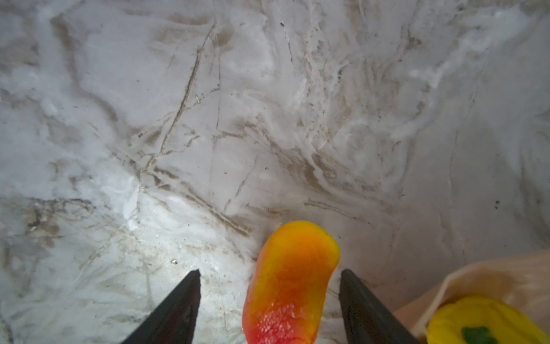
**The point at (332, 244) vs the point at (384, 246): is the first one farther from the camera? Yes or no?**
no

**Let me check the distance from the red-orange-yellow mango near (293, 279) to the yellow fruit near (476, 315). Use a full sentence.**
The actual distance between the red-orange-yellow mango near (293, 279) and the yellow fruit near (476, 315) is close to 11.9cm.

**For the log: distance between the point at (332, 244) and the point at (384, 246)? Use a full sentence.**
The Euclidean distance from the point at (332, 244) to the point at (384, 246) measures 7.1cm.

**What's the camera depth reading for the red-orange-yellow mango near (293, 279)? Use a full sentence.**
Relative to the camera, the red-orange-yellow mango near (293, 279) sits at a depth of 10.1cm.

**How much more remote from the camera is the point at (490, 188) than the yellow fruit near (476, 315)? Use a full sentence.**
Behind the yellow fruit near (476, 315), at a greater camera distance, sits the point at (490, 188), by 3.7cm.

**Estimate the real-world distance between the point at (74, 193) and the point at (396, 167). Use a full sentence.**
Between the point at (74, 193) and the point at (396, 167), the distance is 22.9cm.

